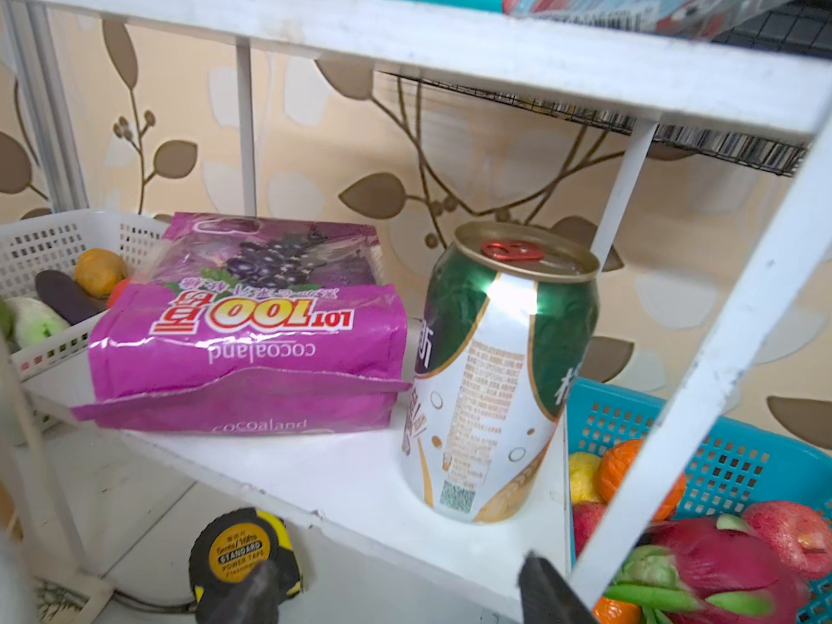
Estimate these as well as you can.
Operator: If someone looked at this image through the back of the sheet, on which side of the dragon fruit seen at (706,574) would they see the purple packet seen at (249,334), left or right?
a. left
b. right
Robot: b.
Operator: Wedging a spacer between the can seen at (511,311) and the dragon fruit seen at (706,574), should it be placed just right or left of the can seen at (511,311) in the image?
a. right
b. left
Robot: a.
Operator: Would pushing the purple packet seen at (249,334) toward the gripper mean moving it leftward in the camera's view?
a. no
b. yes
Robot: a.
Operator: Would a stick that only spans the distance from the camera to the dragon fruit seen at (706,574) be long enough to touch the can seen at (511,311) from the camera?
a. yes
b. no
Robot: a.
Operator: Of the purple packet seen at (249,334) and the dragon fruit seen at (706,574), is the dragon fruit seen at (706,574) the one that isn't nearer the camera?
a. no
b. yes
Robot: b.
